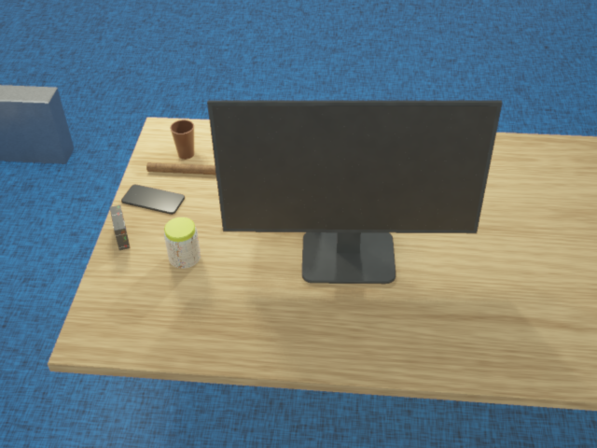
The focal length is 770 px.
- Tell me how long the jar is, end to end. Measure in m. Digits only.
= 0.12
- Can I get the width of the monitor? Measure in m. Digits only.
= 0.58
- In the real world, how wide is the jar? Measure in m. Digits only.
= 0.07
- which is nearer, the cup at <184, 138> or the monitor
= monitor
